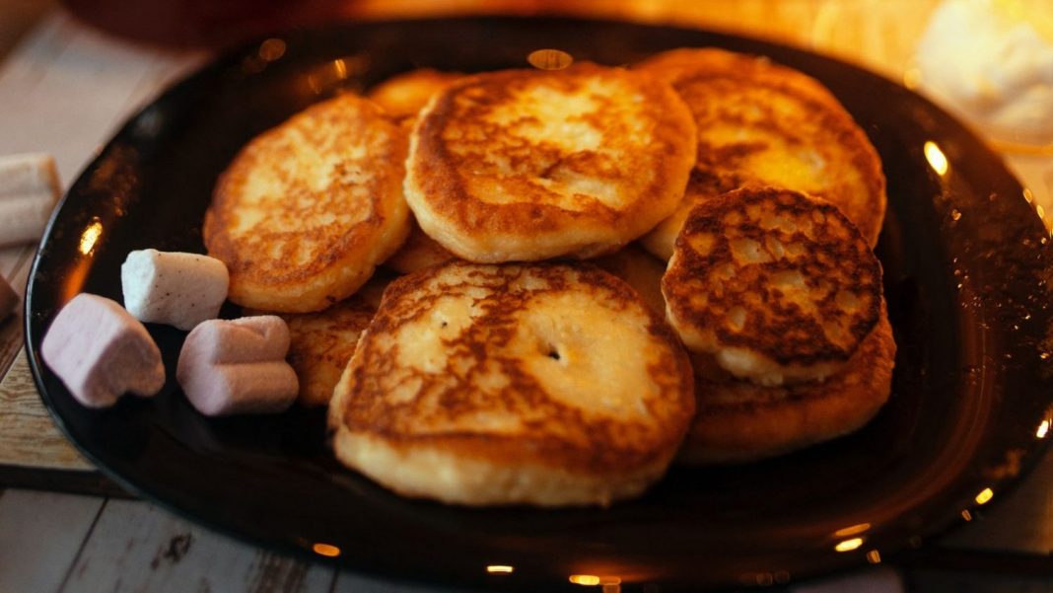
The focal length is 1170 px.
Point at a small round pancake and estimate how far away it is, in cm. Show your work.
Pixel: (513, 388)
Endpoints: (336, 391), (693, 385)
Size in pixels = sqrt((693 - 336)**2 + (391 - 385)**2) = 357 px
Real size ~ 7.7 cm
Distance = focal length * real size / size in pixels = 1170 * 7.7 / 357 = 25.2 cm
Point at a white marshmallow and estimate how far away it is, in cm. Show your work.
Pixel: (173, 286)
Endpoints: (121, 282), (226, 292)
Size in pixels = sqrt((226 - 121)**2 + (292 - 282)**2) = 105 px
Real size ~ 2.5 cm
Distance = focal length * real size / size in pixels = 1170 * 2.5 / 105 = 27.9 cm
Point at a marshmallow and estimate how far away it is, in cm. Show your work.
Pixel: (103, 352)
Endpoints: (54, 321), (159, 390)
Size in pixels = sqrt((159 - 54)**2 + (390 - 321)**2) = 126 px
Real size ~ 2.7 cm
Distance = focal length * real size / size in pixels = 1170 * 2.7 / 126 = 25.1 cm
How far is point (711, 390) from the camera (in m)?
0.262
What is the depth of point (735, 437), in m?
0.254
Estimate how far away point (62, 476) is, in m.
0.268
